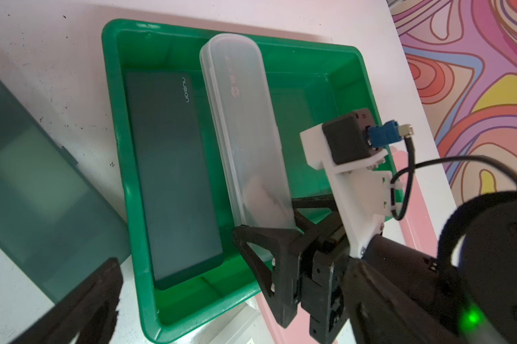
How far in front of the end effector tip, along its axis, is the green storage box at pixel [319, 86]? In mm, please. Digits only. 334
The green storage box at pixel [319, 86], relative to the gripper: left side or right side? right
